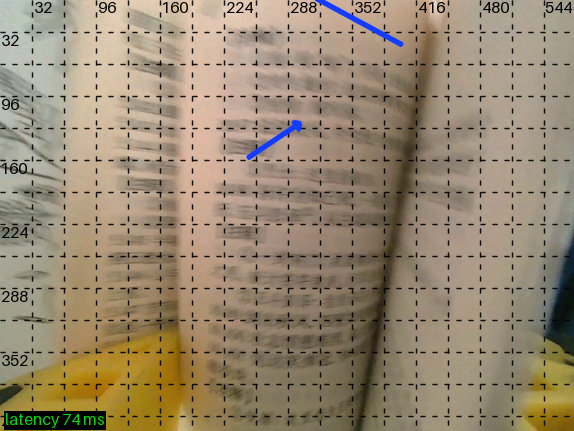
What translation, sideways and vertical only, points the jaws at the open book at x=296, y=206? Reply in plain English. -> Just 0 cm to the left and 4 cm up.
